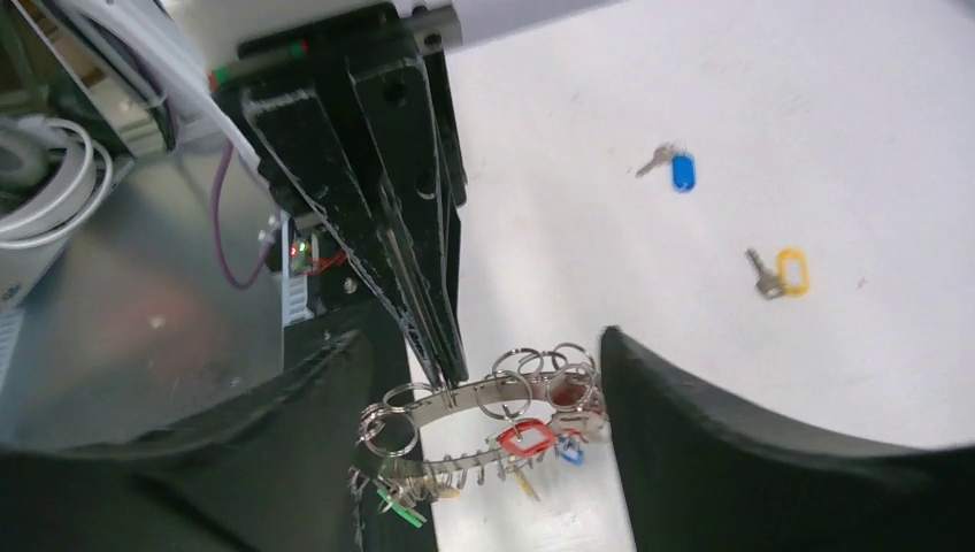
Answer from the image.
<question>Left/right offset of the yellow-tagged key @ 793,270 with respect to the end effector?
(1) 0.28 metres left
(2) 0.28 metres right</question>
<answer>(2) 0.28 metres right</answer>
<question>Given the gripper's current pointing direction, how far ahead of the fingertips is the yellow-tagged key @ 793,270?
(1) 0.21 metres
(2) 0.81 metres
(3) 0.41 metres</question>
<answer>(1) 0.21 metres</answer>
